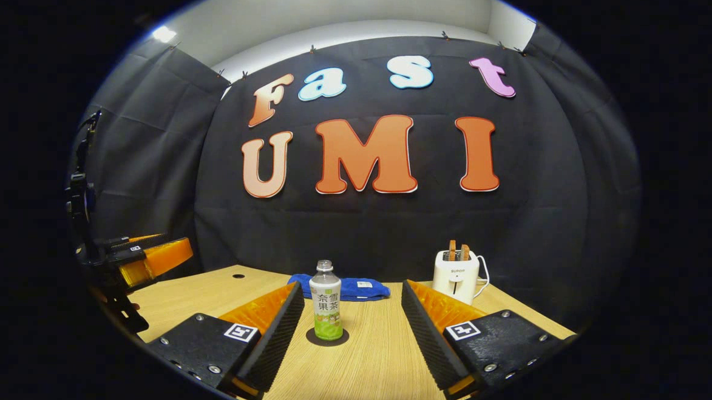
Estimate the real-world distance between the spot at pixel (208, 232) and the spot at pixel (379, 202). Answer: Around 77.2 cm
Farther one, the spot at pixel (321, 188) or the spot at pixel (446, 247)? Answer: The spot at pixel (321, 188)
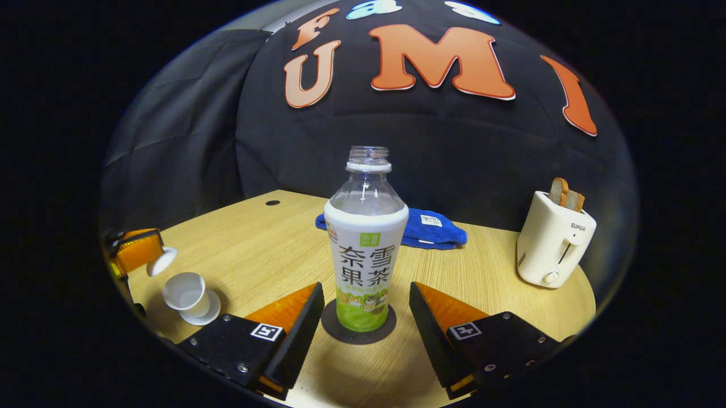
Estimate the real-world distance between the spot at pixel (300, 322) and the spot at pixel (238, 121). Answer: Around 92.2 cm
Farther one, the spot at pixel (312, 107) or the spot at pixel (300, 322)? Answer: The spot at pixel (312, 107)
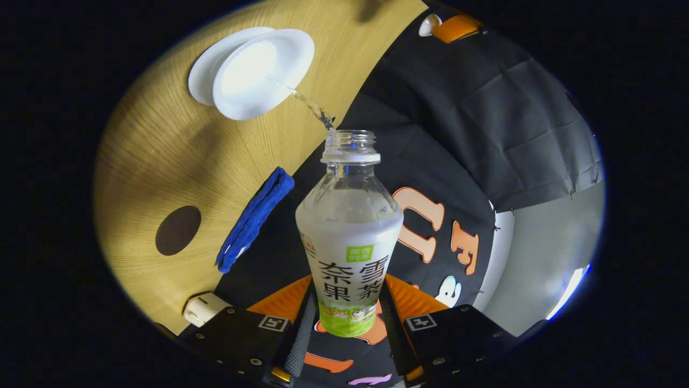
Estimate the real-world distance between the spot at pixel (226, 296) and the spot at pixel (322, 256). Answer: Around 54.3 cm
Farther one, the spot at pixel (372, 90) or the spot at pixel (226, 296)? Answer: The spot at pixel (372, 90)
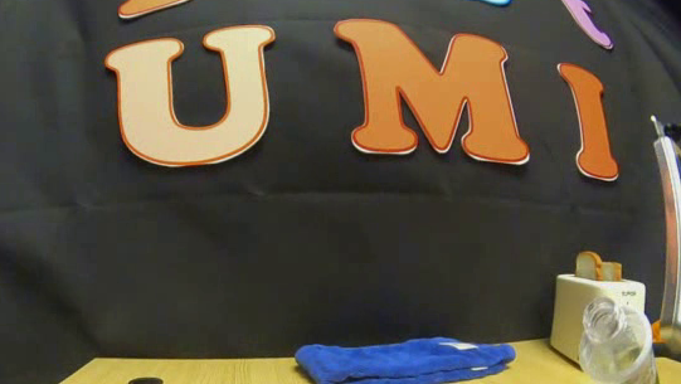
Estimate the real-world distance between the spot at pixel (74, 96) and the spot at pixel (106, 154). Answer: Around 16.1 cm
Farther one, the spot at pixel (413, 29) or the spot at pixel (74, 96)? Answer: The spot at pixel (413, 29)
